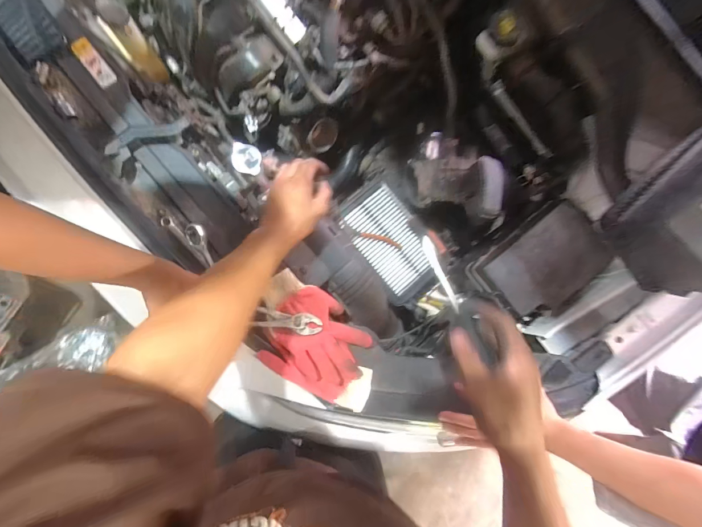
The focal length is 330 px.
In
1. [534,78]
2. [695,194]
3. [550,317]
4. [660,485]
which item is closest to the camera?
[660,485]

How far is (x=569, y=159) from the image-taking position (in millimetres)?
641

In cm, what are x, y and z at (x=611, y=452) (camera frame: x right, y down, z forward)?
(34.3, 24.8, 44.0)

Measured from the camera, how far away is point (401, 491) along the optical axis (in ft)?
4.73

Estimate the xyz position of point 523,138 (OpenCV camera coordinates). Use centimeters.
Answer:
(34.8, -25.1, 67.4)

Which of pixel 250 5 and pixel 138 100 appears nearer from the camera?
pixel 138 100

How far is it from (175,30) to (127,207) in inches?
15.62

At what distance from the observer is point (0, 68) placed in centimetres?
46.1

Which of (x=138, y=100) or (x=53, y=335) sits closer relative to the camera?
(x=138, y=100)

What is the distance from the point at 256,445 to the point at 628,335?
64.7cm

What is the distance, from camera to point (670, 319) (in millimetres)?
556

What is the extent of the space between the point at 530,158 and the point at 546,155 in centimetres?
3.5

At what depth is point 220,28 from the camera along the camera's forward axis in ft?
1.98

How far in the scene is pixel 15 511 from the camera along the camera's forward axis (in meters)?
0.15

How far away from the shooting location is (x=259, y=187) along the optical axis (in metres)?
0.61

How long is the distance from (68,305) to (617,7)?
166.1cm

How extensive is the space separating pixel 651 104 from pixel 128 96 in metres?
0.82

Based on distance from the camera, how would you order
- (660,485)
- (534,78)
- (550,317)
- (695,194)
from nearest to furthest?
(660,485)
(695,194)
(534,78)
(550,317)

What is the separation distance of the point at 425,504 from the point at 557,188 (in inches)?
55.35

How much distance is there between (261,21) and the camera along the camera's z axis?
0.58m

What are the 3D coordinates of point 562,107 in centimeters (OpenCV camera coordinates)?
(38.7, -28.5, 61.1)

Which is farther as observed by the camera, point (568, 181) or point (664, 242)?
point (568, 181)

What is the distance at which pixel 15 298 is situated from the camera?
1.05 meters
